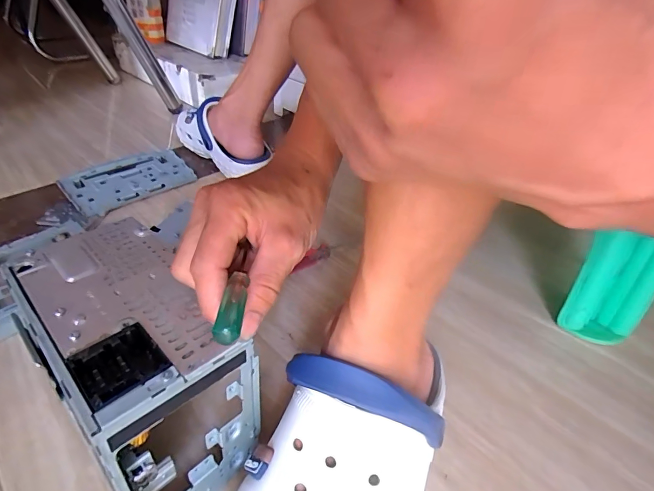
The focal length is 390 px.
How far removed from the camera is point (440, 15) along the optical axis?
0.080 meters

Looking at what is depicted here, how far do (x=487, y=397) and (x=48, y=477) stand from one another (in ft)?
1.275

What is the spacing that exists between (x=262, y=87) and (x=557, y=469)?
616mm

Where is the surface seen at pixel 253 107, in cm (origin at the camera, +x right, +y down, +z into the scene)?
(-12.5, -23.1, 64.8)

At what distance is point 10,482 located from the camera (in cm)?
30.1

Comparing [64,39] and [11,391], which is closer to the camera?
[11,391]

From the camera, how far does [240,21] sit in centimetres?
104.6

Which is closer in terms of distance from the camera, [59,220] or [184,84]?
[59,220]

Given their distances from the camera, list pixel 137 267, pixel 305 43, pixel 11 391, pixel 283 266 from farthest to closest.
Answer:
pixel 11 391, pixel 137 267, pixel 283 266, pixel 305 43

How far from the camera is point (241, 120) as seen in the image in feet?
2.140

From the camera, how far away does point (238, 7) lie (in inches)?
40.61

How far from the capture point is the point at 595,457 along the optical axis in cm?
35.4

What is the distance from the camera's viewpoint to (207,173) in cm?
73.5

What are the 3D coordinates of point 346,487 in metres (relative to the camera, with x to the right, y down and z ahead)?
(0.012, 0.154, 0.253)

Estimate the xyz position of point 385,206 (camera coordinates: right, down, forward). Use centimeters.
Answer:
(2.9, -2.0, 19.9)

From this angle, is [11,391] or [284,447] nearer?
[284,447]

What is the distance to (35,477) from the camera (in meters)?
0.308

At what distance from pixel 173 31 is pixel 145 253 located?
1115 millimetres

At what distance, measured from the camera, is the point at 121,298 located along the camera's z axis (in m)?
0.259

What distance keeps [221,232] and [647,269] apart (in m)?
0.437

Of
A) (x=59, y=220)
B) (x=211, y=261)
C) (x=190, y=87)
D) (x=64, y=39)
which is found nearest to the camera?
(x=211, y=261)

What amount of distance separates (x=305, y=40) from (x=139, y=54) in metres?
0.877

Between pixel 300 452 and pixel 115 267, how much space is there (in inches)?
7.26
